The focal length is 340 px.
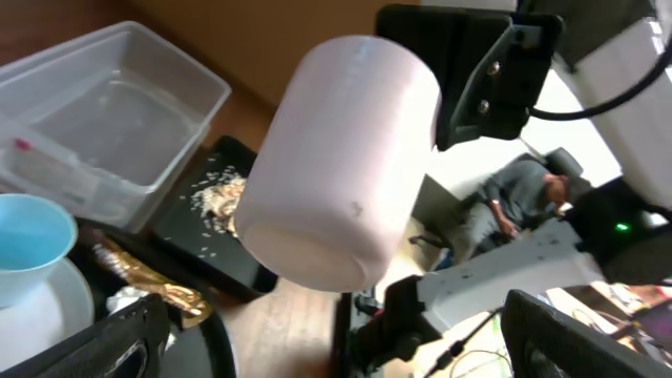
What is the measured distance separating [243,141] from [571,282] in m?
0.600

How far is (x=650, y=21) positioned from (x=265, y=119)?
2.311 feet

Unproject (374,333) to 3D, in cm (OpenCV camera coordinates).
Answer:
(5.4, 20.7, 48.9)

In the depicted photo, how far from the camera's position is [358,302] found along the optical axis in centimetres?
57.1

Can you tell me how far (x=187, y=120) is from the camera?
635mm

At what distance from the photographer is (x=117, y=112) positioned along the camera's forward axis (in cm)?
54.1

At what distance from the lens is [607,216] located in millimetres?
338

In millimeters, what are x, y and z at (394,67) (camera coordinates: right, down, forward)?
(22, -47, 131)

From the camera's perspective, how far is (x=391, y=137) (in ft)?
0.393

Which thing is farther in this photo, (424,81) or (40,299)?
(40,299)

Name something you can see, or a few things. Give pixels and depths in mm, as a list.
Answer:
- light-blue cup [26,233]: 299 mm
- pink cup [336,179]: 107 mm

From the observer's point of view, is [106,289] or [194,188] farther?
[194,188]

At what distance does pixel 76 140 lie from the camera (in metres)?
0.466

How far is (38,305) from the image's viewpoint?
325 mm

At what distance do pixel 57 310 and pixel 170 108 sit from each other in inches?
15.74

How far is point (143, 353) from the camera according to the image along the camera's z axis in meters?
0.084

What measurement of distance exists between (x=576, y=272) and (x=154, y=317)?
40.9cm

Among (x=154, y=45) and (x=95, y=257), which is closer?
(x=95, y=257)
